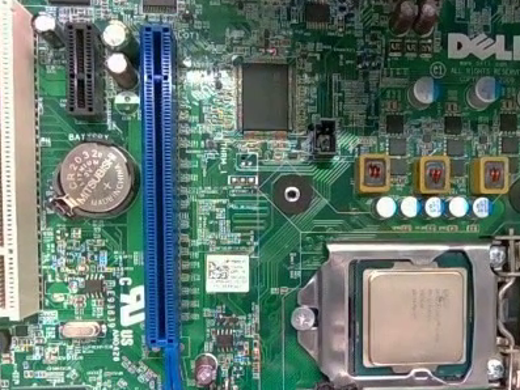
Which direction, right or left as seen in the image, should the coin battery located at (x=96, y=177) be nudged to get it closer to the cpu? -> right
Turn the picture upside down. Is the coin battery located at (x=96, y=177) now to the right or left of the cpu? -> right
